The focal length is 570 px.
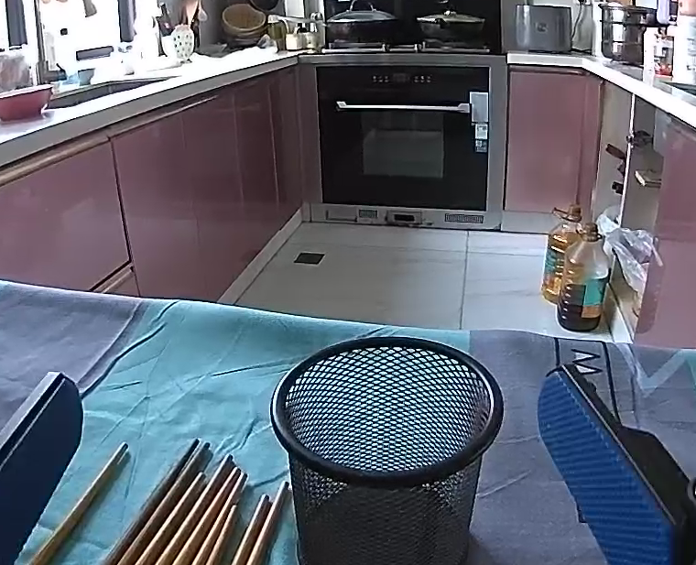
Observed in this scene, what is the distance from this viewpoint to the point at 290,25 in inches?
99.49

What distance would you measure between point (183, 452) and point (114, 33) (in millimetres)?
2258

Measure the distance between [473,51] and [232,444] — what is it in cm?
215.3

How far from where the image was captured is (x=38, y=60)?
1.414 m

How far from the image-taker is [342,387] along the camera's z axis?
237 millimetres

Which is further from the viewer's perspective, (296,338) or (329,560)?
(296,338)

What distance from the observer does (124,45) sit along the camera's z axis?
6.734 feet

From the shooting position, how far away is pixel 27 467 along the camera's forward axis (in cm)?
8.2

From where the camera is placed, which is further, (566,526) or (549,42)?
(549,42)

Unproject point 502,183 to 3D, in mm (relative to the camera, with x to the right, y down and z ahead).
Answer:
(669, -414, 2336)

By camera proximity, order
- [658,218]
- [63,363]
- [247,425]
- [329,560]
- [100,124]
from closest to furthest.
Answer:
[329,560] < [247,425] < [63,363] < [100,124] < [658,218]

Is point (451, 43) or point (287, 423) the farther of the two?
point (451, 43)

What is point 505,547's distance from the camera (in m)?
0.246

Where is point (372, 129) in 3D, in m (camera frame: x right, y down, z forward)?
(0.109, -0.653, 2.352)

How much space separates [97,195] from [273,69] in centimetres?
116.1

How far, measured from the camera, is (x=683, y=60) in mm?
1401

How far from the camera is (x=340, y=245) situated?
7.812 feet

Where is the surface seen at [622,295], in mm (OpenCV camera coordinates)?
(843, 57, 1585)

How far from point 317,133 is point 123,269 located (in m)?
1.389

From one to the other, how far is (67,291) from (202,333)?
150 millimetres

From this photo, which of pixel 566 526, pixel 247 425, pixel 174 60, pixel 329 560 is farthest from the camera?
pixel 174 60

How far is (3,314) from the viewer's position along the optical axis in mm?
432

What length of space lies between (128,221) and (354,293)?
0.953 m
